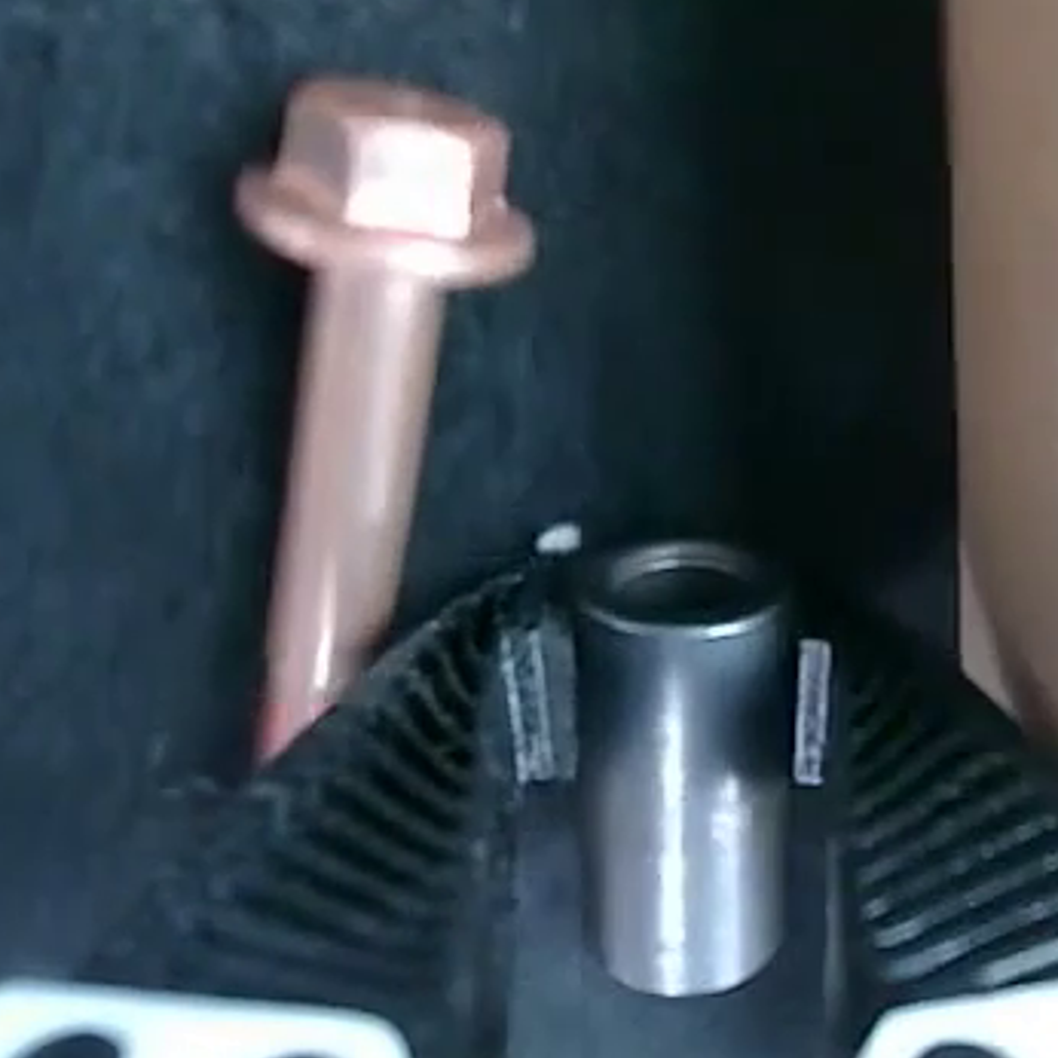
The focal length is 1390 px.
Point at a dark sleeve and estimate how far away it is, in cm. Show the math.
Location: (674, 793)
Edge pixels: (696, 544), (718, 993)
Apparent size = sqrt((718 - 696)^2 + (993 - 544)^2) = 450 px
Physical size ≈ 4.1 cm
Depth = focal length * physical size / apparent size = 1390 * 4.1 / 450 = 12.7 cm
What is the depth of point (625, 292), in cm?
13.0
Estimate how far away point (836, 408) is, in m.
0.139
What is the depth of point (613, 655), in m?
0.118
